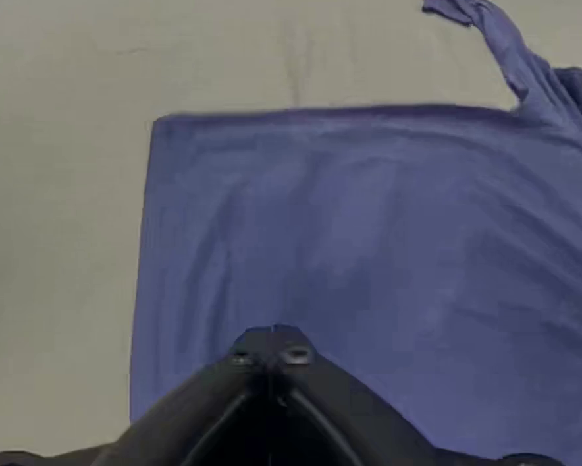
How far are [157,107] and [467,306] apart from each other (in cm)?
34.4

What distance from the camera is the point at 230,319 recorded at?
0.247 metres

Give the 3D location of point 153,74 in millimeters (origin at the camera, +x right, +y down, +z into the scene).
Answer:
(-163, -183, 394)

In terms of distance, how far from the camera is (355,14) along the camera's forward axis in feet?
1.585

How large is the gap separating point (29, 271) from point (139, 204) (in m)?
0.110

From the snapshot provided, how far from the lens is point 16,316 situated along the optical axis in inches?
9.30

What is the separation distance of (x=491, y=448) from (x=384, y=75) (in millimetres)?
378

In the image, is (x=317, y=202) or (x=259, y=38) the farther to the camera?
(x=259, y=38)

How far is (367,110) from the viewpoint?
0.360 meters

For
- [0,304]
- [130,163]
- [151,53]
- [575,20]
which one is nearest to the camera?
[0,304]

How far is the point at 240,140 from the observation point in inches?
13.20

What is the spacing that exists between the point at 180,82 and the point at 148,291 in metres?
0.249

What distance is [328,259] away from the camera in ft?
0.895

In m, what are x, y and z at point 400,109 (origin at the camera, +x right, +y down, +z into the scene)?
(0.116, -0.125, 0.364)

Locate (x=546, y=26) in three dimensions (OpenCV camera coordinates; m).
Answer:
(0.482, -0.350, 0.513)

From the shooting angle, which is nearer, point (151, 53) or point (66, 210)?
point (66, 210)

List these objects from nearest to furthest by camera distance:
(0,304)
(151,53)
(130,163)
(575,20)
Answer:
(0,304) → (130,163) → (151,53) → (575,20)

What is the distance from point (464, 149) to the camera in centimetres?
33.2

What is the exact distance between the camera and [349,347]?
23.9 cm

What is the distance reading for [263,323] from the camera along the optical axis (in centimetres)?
24.6

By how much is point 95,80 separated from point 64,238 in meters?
0.232

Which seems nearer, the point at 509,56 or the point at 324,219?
the point at 324,219

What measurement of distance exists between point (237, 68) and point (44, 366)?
36.0cm
